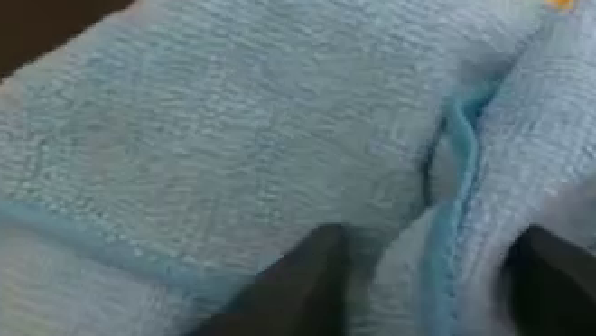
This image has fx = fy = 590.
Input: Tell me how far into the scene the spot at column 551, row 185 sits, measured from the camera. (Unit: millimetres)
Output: 94
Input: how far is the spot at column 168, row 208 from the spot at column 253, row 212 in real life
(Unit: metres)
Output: 0.014
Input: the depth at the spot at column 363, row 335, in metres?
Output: 0.097
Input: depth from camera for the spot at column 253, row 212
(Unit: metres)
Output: 0.103
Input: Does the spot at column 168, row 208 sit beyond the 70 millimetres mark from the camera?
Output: Yes
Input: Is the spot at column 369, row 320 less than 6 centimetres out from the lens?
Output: No
